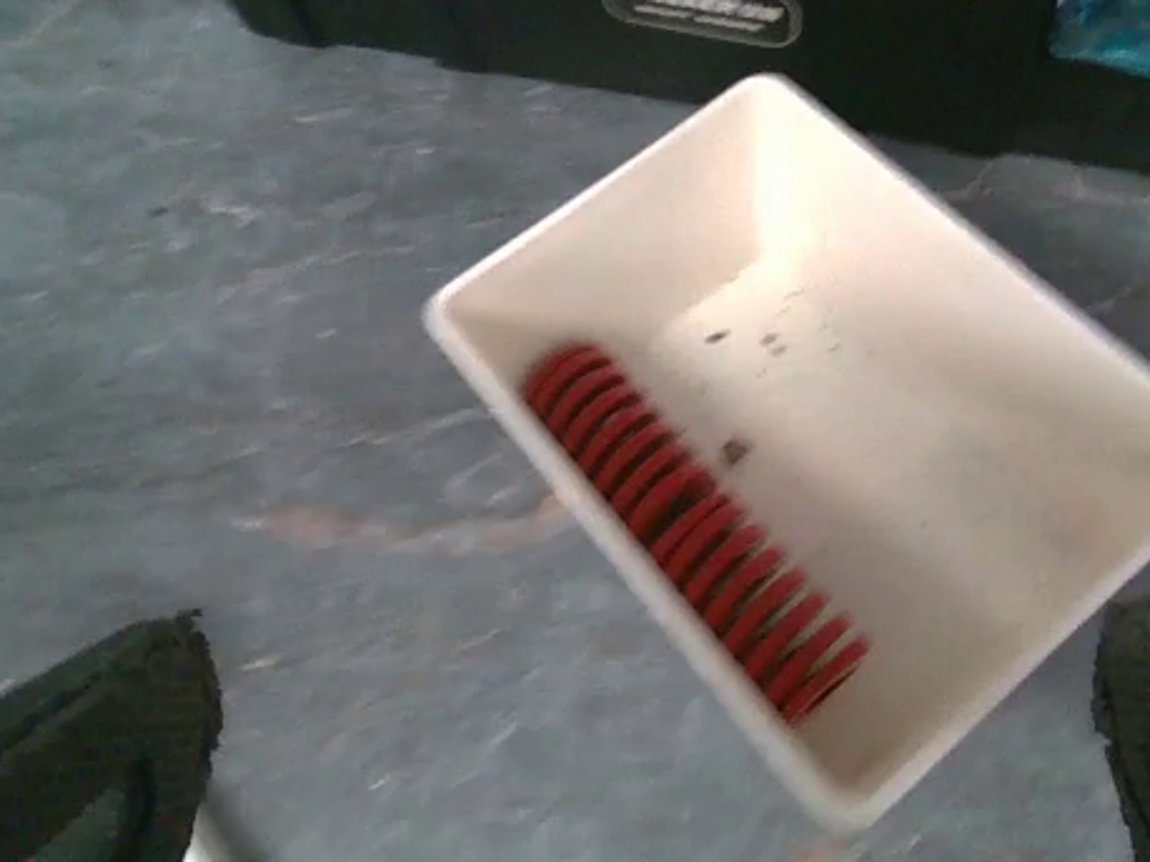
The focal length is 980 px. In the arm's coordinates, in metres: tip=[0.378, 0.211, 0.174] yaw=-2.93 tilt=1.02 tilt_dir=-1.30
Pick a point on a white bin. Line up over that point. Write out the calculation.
White bin: pixel (1003, 354)
Spot straight below the gripper: (703, 810)
Gap right in the picture ≈ 0.077 m
Gap up in the picture ≈ 0.094 m
Picture right, in the arm's axes = (cos(yaw), sin(yaw)) = (cos(-2.93), sin(-2.93)) = (-0.978, -0.210)
Picture up, in the arm's axes = (-sin(yaw), cos(yaw)) = (0.210, -0.978)
Move = gap right * picture right + gap up * picture up = 0.077 * (-0.978, -0.210) + 0.094 * (0.210, -0.978) = (-0.056, -0.108) m
Goal = tip + move = (0.378, 0.211) + (-0.056, -0.108) = (0.322, 0.103) m
Distance to move = sqrt((-0.056)^2 + (-0.108)^2) = 0.122 m
Lined up already (within 0.02 m)? 0.122 >= 0.02, so no
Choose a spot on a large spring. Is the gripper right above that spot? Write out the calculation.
Large spring: pixel (690, 534)
Spot straight below the gripper: (703, 810)
Gap right in the picture ≈ 0.001 m
Gap up in the picture ≈ 0.057 m
Picture right, in the arm's axes = (cos(yaw), sin(yaw)) = (cos(-2.93), sin(-2.93)) = (-0.978, -0.210)
Picture up, in the arm's axes = (-sin(yaw), cos(yaw)) = (0.210, -0.978)
Move = gap right * picture right + gap up * picture up = 0.001 * (-0.978, -0.210) + 0.057 * (0.210, -0.978) = (0.011, -0.056) m
Goal = tip + move = (0.378, 0.211) + (0.011, -0.056) = (0.389, 0.155) m
Distance to move = sqrt(0.011^2 + (-0.056)^2) = 0.057 m
Lined up (within 0.02 m)? 0.057 >= 0.02, so no
